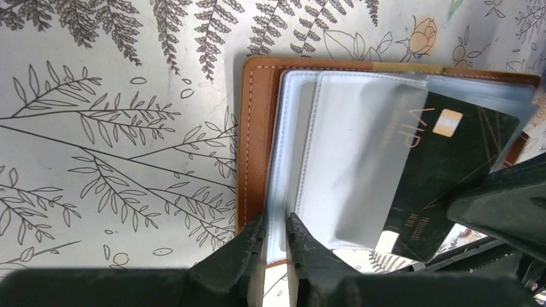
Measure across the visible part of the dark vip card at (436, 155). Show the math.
Real size ≈ 7.3 cm
Edge pixels: (390, 230), (470, 103)
Apparent size = √((470 - 390)² + (230 - 103)²) = 150 px
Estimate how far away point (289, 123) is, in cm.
13.3
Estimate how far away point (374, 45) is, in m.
0.15
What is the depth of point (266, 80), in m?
0.12
